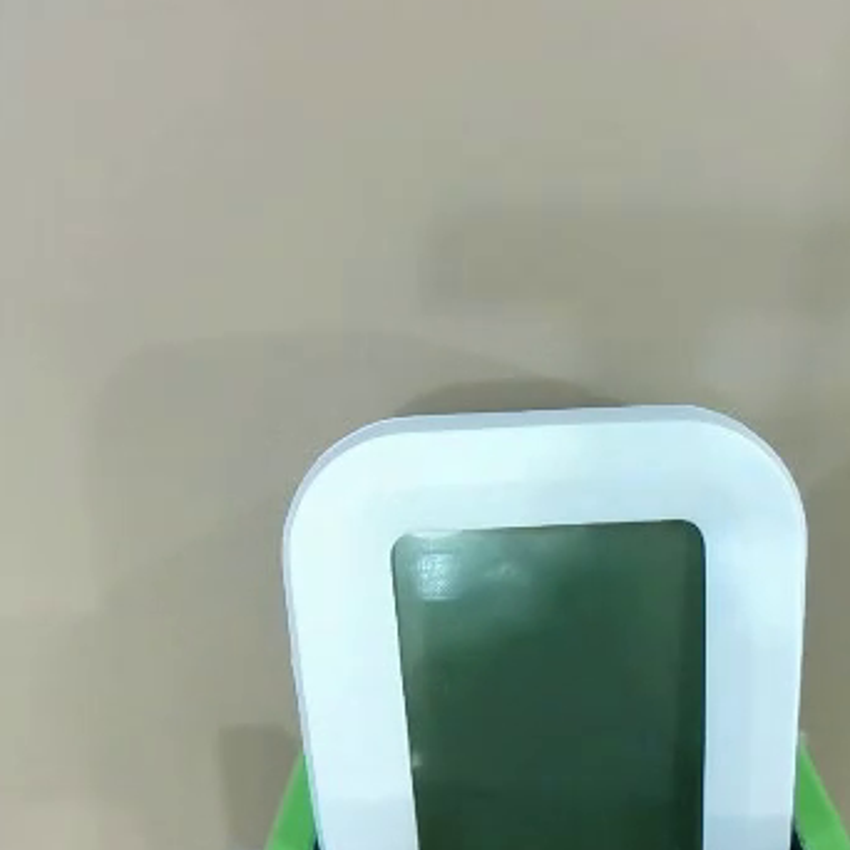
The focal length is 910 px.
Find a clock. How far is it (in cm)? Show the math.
Position in the image: (548, 724)
Endpoints: (304, 743), (794, 736)
Size in pixels = √((794 - 304)² + (743 - 736)²) = 490 px
Real size ≈ 6.5 cm
Depth = focal length · real size / size in pixels = 910 · 6.5 / 490 = 12.1 cm
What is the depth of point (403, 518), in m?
0.11
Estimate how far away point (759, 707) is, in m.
0.12
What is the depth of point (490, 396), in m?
0.16
